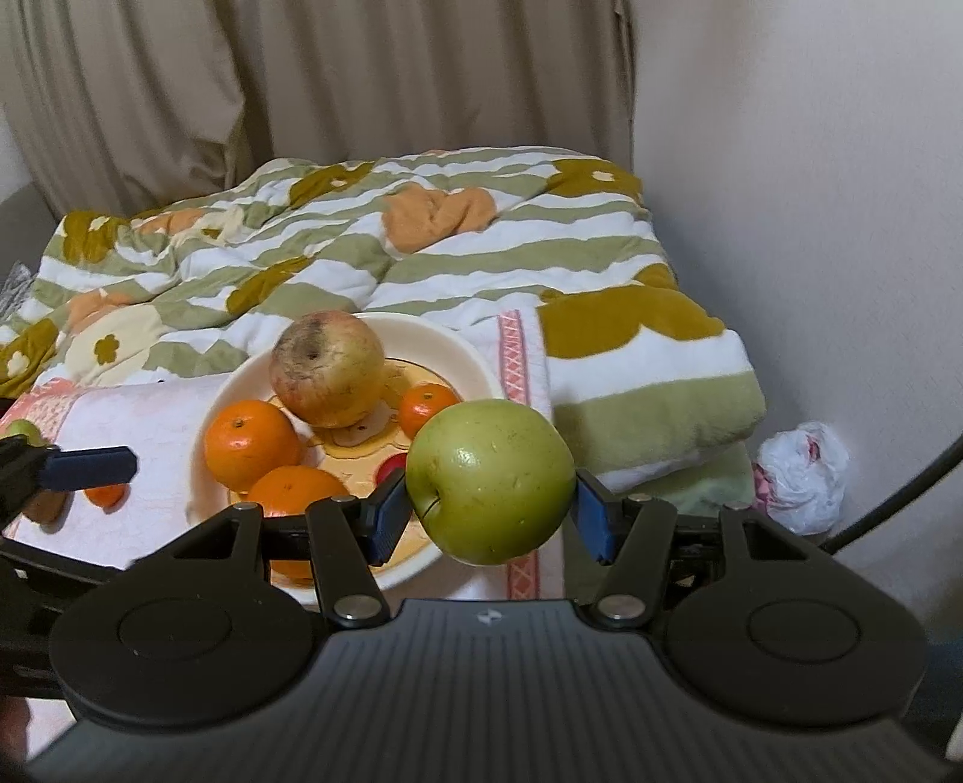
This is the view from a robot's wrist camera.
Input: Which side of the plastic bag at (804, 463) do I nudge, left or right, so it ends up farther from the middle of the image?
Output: Left.
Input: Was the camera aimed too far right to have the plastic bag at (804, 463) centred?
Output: No.
